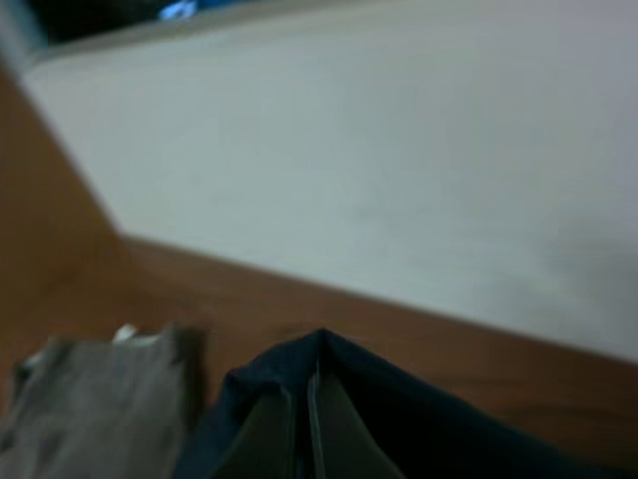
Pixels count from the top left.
Is the point at 609,87 nearer the camera than the point at 497,293, or is it the reverse? Answer in a sentence.

The point at 609,87 is closer to the camera.

depth from camera for the point at 604,185
Answer in centimeters. A rough figure will do. Tell me briefly.

Roughly 34 centimetres from the viewpoint.

Give me the range from the camera to the point at 328,96. Answer in centimeters. A rough figure will do. Tell me briefly.

About 43 centimetres.

Can you tell how much farther the camera is from the point at 185,88 than from the point at 484,214, in centimeters? A rough figure will do. Tell me briefly.

11 centimetres.

